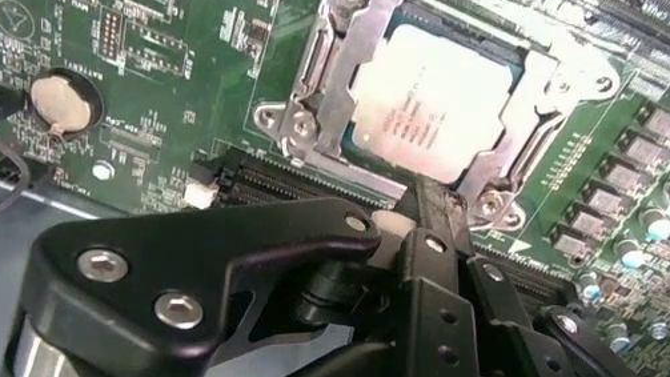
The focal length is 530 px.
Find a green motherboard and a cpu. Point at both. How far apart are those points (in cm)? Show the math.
Green motherboard: pixel (171, 0), depth ≈ 16.2 cm
Cpu: pixel (432, 101), depth ≈ 16.5 cm
Difference across the image ≈ 8.7 cm
Depth difference = 16.5 − 16.2 = 0.3 cm
Total distance = √(difference across the image² + depth difference²) = √(8.7² + 0.3²) = 8.7 cm
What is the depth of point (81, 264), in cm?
6.9
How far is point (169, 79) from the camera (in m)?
0.177
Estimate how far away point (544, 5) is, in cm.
15.3
